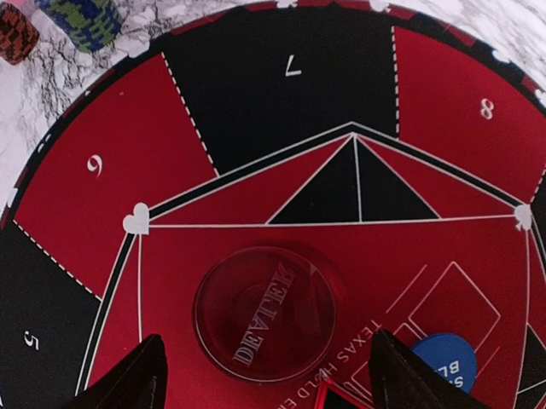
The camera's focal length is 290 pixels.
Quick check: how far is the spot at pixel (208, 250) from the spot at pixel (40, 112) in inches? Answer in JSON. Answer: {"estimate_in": 6.3}
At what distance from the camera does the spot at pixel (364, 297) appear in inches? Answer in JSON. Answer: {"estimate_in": 4.7}
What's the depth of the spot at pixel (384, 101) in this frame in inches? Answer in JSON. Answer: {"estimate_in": 5.4}
